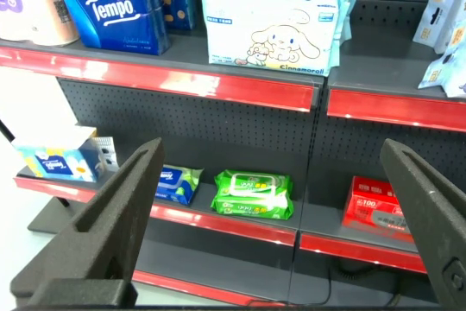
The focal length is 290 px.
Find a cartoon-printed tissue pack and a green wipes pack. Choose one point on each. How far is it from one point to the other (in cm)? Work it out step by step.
Cartoon-printed tissue pack: pixel (60, 155), depth ≈ 74.0 cm
Green wipes pack: pixel (252, 194), depth ≈ 70.6 cm
Difference across the image ≈ 50.5 cm
Depth difference = 74.0 - 70.6 = 3.4 cm
Straight-line distance = √(difference across the image² + depth difference²) = √(50.5² + 3.4²) = 50.6 cm
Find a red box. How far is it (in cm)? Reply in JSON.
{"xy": [373, 214], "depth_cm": 67.4}
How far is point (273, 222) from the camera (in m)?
0.722
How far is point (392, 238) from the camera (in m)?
0.697
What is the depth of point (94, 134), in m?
0.773
